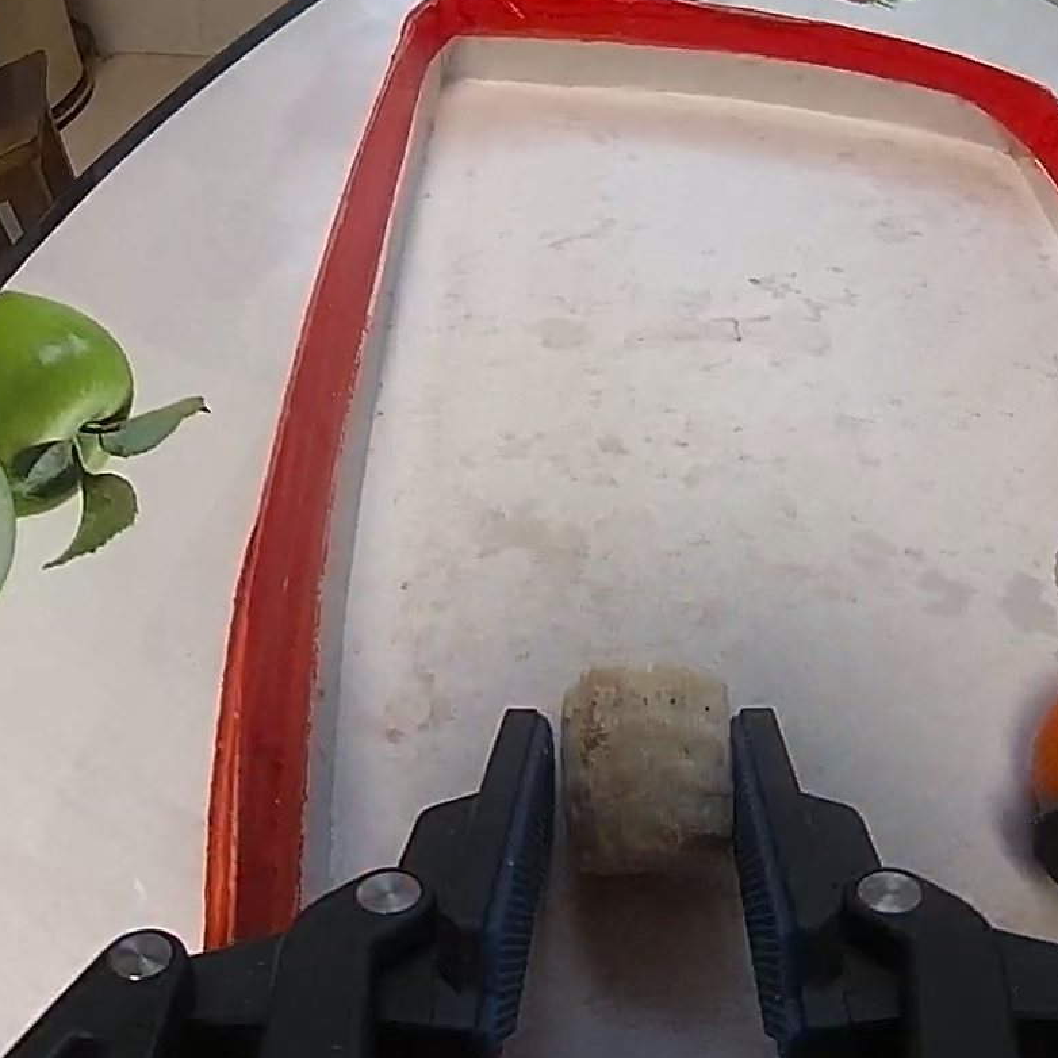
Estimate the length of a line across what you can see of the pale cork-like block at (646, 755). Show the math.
Actual size ≈ 3.0 cm
Edges: (646, 666), (646, 874)
Size in pixels = 874 − 666 = 208 px
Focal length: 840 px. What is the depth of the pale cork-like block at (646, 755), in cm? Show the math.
Depth = focal length × actual size / size in pixels = 840 × 3.0 / 208 = 12.1 cm
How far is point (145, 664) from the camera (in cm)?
12.7
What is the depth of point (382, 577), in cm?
14.3
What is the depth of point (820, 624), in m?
0.150
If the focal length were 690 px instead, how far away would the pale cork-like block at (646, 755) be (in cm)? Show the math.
Depth = focal length × actual size / size in pixels = 690 × 3.0 / 208 = 10.0 cm
